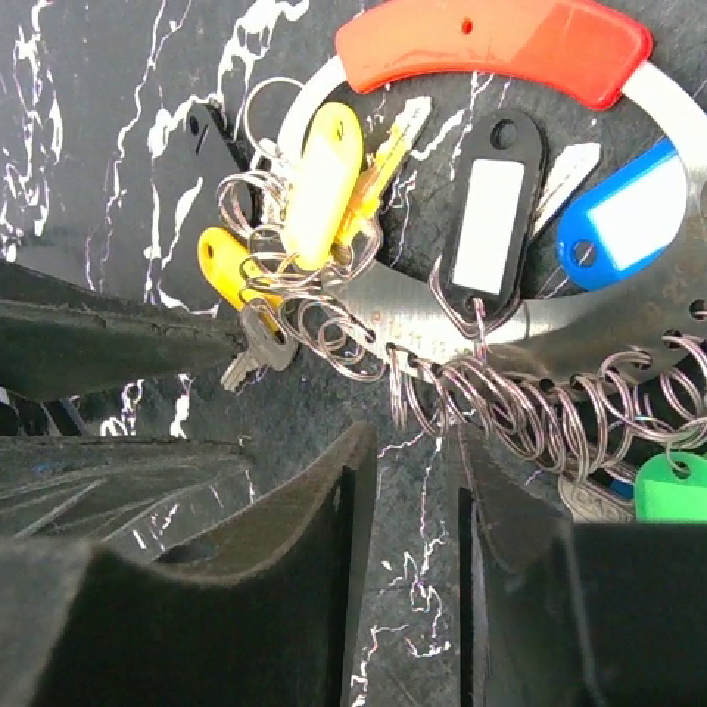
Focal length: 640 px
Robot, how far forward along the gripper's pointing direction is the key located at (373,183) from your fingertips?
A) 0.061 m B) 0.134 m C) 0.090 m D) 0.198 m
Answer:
A
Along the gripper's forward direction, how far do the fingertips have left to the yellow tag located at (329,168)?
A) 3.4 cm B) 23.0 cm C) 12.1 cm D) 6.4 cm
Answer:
D
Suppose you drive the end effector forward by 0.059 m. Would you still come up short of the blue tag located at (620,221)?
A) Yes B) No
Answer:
B
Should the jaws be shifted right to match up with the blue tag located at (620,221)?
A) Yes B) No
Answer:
A
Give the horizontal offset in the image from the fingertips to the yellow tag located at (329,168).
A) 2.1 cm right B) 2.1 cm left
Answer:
B
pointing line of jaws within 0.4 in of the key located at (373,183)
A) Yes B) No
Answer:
B
